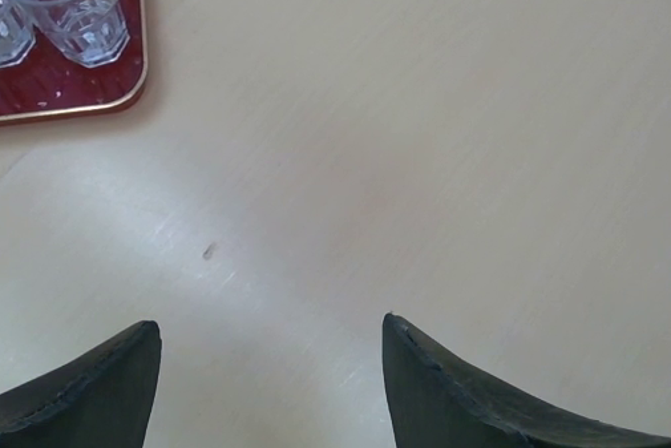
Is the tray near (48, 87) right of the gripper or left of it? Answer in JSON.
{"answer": "left"}
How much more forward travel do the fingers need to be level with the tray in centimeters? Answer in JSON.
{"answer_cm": 23.0}
